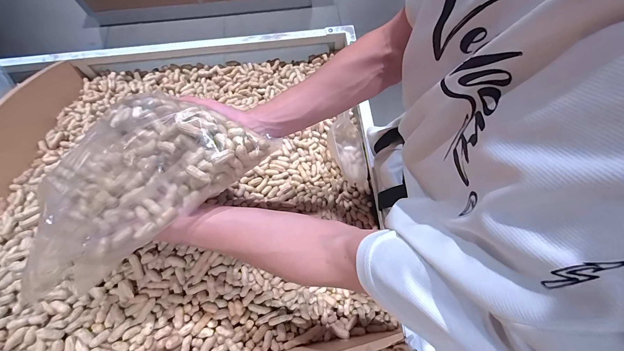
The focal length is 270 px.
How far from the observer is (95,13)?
6.878 feet

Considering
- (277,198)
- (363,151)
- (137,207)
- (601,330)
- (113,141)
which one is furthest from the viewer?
(363,151)

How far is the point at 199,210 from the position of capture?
0.37m

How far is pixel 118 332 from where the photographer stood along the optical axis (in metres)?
0.44

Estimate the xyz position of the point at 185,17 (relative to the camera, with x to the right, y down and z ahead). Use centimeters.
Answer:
(-102.5, -128.3, 223.4)

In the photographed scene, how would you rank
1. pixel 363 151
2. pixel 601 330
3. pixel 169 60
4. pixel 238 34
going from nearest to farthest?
pixel 601 330 → pixel 363 151 → pixel 169 60 → pixel 238 34

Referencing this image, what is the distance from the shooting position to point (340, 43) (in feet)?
2.62

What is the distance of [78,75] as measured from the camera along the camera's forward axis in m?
0.78

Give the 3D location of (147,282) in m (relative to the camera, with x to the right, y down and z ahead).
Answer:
(-0.284, 0.185, 0.473)

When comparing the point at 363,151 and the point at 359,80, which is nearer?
the point at 359,80

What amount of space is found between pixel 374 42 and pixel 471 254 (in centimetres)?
31.3

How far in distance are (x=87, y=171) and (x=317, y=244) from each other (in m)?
0.34

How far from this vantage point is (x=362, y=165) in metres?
0.69

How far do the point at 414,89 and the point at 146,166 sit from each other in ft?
1.22

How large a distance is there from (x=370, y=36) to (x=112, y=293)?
1.903ft

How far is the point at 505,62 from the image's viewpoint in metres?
0.19

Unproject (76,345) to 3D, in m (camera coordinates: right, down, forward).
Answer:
(-0.362, 0.261, 0.422)

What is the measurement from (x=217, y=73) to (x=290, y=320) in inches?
26.62

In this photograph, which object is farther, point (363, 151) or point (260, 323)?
point (363, 151)

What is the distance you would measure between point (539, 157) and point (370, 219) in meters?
0.50

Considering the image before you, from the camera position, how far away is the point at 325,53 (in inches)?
32.43

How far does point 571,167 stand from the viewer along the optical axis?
0.14m
